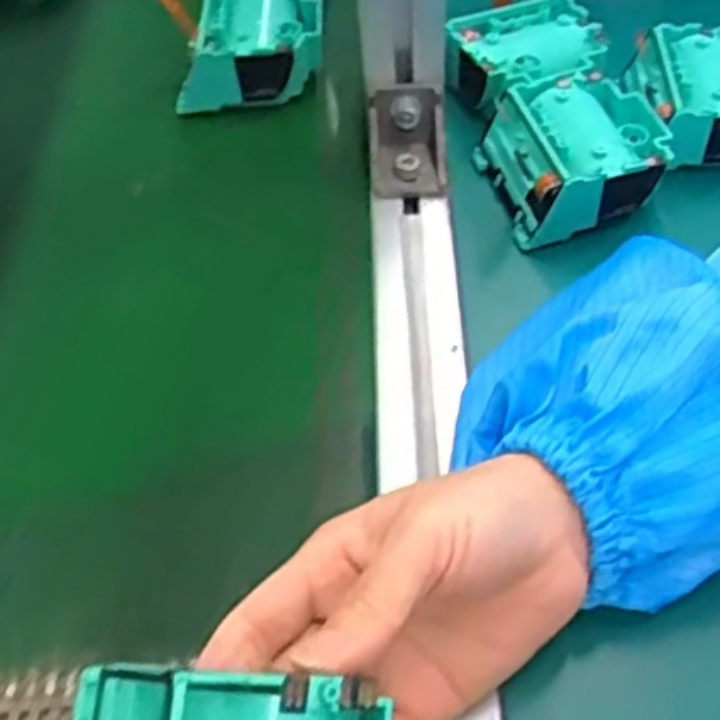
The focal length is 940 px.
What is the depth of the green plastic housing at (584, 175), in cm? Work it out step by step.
Endpoints: (490, 181), (657, 114)
Physical size ~ 8.7 cm
Size in the image = sqrt((657 - 490)**2 + (181 - 114)**2) = 180 px
Distance = focal length * physical size / size in the image = 940 * 8.7 / 180 = 45.4 cm
